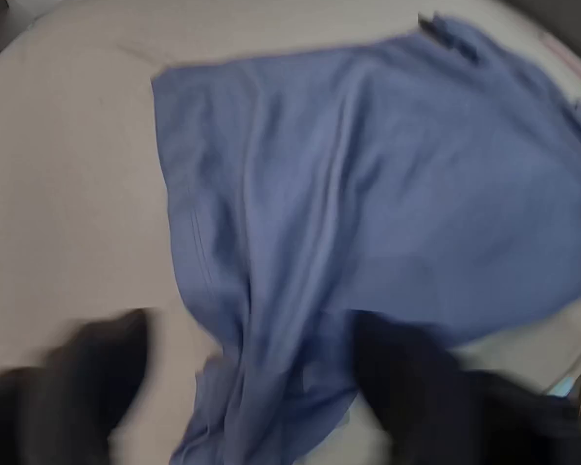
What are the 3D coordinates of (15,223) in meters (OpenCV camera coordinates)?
(-0.257, 0.004, 0.176)

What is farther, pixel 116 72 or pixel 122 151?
pixel 116 72

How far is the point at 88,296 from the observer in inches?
6.32

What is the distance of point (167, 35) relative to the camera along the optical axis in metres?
0.337

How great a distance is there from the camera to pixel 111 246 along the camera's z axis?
0.180 metres

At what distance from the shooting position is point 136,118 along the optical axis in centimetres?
24.2

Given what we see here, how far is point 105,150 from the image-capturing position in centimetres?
22.1

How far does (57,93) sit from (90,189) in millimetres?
236

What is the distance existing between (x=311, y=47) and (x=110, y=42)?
36.0 centimetres

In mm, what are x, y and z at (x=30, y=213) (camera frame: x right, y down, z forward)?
(-242, -8, 183)

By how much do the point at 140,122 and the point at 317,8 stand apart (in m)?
0.404

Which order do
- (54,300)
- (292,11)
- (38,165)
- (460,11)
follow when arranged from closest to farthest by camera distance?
(54,300) → (38,165) → (292,11) → (460,11)

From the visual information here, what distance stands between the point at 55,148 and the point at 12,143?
10.3cm

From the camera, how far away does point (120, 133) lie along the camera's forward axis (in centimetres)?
23.2

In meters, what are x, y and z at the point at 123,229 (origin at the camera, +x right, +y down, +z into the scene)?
(-0.126, 0.001, 0.187)

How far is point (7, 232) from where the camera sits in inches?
6.71

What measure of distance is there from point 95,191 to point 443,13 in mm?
791

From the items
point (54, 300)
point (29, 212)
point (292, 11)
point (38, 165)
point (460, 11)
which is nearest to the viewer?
point (54, 300)

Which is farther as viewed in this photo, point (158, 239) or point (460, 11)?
point (460, 11)

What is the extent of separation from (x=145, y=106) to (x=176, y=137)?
0.084 m

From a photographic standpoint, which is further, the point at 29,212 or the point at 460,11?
the point at 460,11

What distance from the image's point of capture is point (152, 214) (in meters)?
0.195

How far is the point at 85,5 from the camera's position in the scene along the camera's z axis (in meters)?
0.517
